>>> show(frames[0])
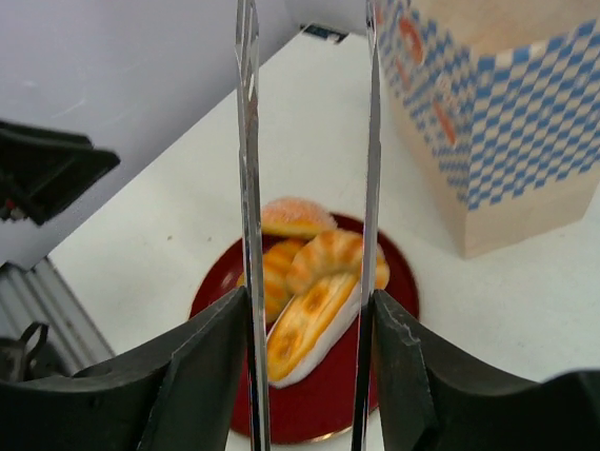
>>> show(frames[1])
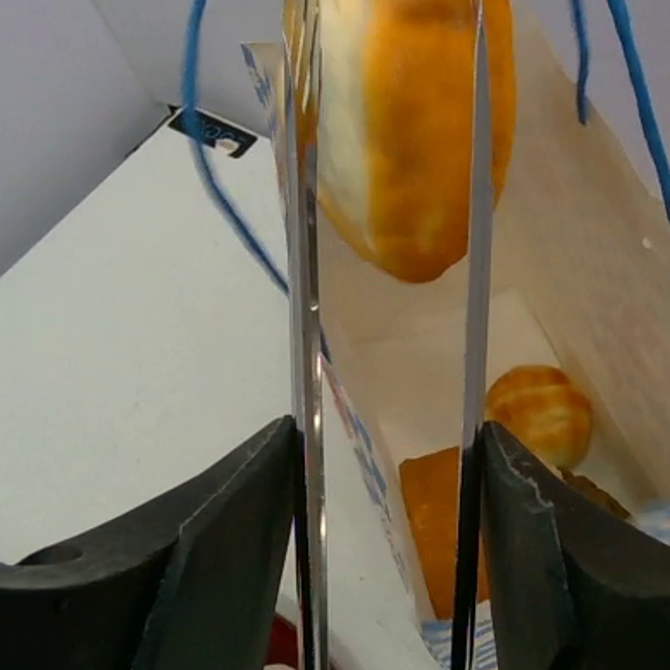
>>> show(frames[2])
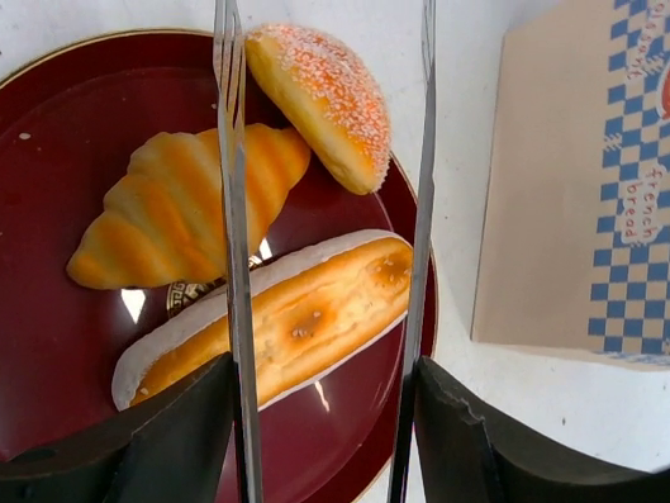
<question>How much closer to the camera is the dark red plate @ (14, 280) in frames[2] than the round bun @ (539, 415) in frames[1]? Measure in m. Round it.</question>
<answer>0.17</answer>
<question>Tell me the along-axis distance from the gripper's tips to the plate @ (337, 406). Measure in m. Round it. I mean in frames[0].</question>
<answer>0.08</answer>
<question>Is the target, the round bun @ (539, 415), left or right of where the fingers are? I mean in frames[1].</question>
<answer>right</answer>
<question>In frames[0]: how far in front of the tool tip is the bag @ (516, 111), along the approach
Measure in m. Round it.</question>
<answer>0.21</answer>
